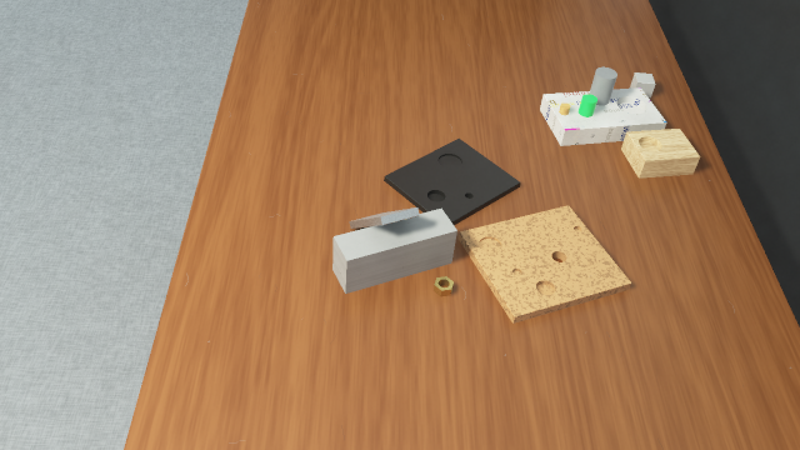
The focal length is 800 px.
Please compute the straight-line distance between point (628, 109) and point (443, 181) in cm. 31.8
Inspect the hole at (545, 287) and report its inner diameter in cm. 2.2
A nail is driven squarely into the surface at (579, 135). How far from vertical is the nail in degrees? 88
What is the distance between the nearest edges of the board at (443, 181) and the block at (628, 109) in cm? 10.8
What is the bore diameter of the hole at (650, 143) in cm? 3.0
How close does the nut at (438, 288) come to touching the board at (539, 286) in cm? 3.9
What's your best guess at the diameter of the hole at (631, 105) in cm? 4.2
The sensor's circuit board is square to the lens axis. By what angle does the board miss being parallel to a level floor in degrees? 46
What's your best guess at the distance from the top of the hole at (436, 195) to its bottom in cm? 0.6
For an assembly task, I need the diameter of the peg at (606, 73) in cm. 2.9
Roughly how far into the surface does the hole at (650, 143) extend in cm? 0.9
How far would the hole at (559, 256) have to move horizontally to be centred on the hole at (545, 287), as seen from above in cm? 5.3
